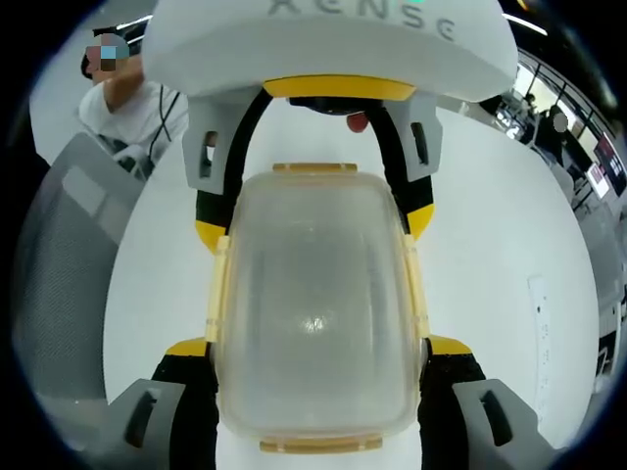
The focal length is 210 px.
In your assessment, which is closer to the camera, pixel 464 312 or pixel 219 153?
pixel 219 153

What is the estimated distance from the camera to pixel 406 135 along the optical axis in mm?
78

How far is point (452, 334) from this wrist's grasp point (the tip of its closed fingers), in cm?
12.6

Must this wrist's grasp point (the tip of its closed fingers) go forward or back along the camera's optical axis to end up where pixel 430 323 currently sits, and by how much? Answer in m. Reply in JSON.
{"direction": "forward", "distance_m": 0.032}

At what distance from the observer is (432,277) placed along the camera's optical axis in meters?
0.18

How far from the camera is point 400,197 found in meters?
0.11

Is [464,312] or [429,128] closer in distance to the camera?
[429,128]

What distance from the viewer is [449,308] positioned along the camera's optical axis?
165 mm

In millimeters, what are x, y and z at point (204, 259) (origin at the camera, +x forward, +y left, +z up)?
(186, 113, -19)

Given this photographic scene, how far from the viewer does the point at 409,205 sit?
109 millimetres

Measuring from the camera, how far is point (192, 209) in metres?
0.21

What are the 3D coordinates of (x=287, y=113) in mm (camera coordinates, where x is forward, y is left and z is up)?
(313, 52, 227)

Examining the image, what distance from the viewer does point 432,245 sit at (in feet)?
0.65

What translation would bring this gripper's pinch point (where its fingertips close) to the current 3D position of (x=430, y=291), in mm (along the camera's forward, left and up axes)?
(47, -98, 7)

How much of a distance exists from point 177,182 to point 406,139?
286 millimetres

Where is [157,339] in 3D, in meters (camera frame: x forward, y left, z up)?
(0.144, 0.160, -0.098)

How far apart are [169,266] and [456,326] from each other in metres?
0.30

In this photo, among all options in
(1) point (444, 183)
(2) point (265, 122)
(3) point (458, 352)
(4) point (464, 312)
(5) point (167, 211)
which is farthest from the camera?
(2) point (265, 122)

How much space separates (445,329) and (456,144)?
1.107 ft

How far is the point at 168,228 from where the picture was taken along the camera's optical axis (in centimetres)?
20.2

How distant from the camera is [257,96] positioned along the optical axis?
0.207ft

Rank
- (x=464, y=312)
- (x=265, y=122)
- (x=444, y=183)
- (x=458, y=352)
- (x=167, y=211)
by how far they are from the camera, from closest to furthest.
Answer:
(x=458, y=352) → (x=464, y=312) → (x=167, y=211) → (x=444, y=183) → (x=265, y=122)

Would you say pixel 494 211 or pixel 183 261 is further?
pixel 494 211

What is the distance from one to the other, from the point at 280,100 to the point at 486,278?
0.45 metres

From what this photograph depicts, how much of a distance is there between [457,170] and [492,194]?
7.6cm

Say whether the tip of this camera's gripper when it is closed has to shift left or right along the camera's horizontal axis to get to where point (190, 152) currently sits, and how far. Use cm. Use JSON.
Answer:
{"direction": "left", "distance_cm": 7.1}

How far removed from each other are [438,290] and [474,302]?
52 millimetres
